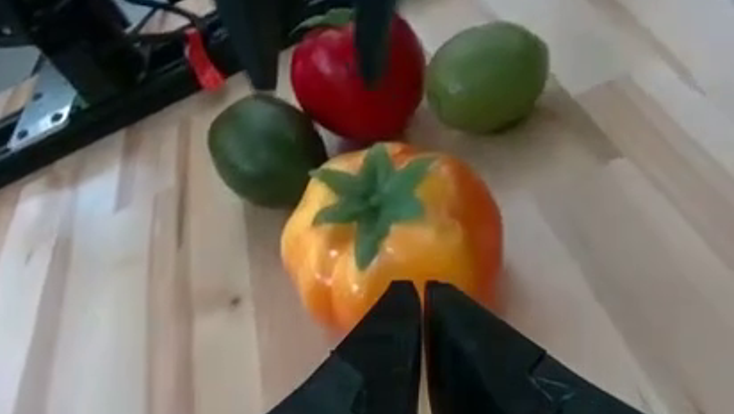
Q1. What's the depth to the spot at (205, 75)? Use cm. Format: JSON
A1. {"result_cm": 40.4}

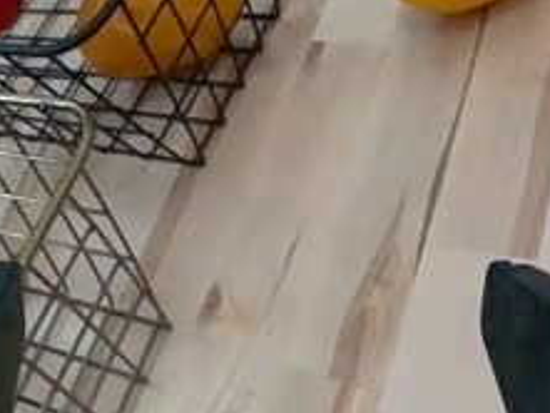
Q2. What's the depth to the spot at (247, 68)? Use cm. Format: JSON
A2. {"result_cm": 43.3}

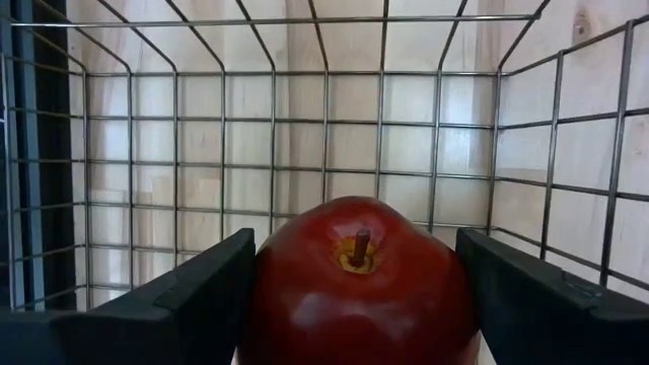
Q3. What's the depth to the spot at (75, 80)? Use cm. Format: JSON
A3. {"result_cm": 19.2}

